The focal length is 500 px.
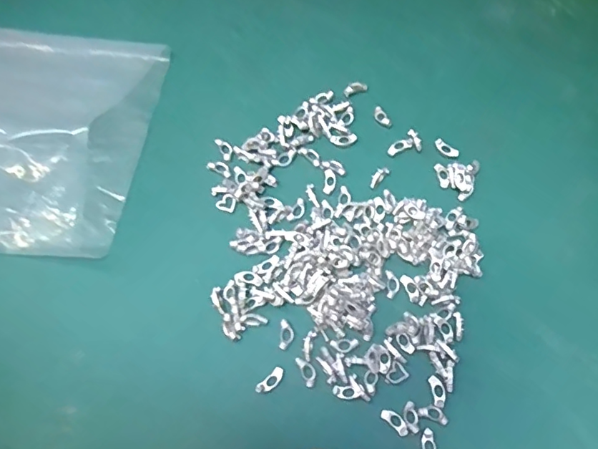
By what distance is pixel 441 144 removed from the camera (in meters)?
0.403

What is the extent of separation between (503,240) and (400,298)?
0.093 m

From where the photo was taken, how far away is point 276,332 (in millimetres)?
358

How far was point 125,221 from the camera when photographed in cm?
41.0

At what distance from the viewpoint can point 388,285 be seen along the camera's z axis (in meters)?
0.361

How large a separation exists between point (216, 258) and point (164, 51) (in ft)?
0.640

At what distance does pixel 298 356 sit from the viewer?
34.8cm

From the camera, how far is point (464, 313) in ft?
1.135

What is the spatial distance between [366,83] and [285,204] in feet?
0.430

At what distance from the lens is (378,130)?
1.367 ft

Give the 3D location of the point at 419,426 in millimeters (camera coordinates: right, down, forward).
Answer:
(80, 134, 318)

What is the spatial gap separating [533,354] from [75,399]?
319mm

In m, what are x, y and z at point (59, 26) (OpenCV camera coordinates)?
(-0.229, -0.190, 0.534)

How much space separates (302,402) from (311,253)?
10.6 centimetres

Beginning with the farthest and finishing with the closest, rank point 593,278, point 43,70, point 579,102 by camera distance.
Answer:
point 43,70 → point 579,102 → point 593,278

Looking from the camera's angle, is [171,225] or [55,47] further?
[55,47]

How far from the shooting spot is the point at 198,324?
0.366 meters

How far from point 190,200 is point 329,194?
0.108 m

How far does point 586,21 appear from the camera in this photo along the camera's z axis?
43.2 cm

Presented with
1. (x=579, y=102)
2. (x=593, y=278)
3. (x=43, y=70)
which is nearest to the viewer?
(x=593, y=278)

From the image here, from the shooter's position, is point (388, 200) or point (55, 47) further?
point (55, 47)

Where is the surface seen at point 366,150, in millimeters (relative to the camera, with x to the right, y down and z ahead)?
(56, -59, 409)

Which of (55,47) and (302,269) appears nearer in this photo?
(302,269)
